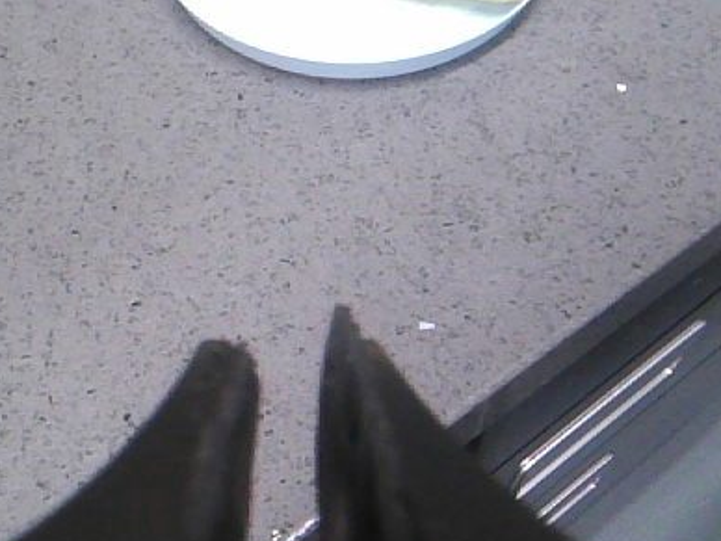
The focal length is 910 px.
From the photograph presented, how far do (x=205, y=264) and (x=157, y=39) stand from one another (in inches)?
4.65

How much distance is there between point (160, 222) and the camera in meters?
0.337

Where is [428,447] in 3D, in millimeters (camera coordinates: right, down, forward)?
(7, 18, 94)

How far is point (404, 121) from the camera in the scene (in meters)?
0.363

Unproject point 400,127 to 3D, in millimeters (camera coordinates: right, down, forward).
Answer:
(16, -57, 362)

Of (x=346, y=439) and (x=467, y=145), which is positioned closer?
(x=346, y=439)

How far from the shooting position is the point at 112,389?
0.991 ft

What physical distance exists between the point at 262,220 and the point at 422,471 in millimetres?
255

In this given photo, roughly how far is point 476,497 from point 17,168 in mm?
306

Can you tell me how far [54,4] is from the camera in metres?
0.396

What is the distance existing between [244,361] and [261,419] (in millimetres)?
188

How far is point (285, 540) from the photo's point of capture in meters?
0.280

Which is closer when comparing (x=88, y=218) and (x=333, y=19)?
(x=88, y=218)

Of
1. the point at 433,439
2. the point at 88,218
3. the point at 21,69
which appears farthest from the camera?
the point at 21,69

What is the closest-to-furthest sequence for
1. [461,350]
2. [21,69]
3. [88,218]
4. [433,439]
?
[433,439] → [461,350] → [88,218] → [21,69]

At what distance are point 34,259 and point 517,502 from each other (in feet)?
0.910

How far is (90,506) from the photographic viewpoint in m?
0.079

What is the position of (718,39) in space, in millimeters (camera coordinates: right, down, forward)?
(149, -97, 388)

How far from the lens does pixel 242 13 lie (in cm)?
38.6

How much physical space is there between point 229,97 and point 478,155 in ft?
0.340

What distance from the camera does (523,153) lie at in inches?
14.01

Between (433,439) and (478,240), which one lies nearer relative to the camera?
(433,439)

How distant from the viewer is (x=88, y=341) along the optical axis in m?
0.311
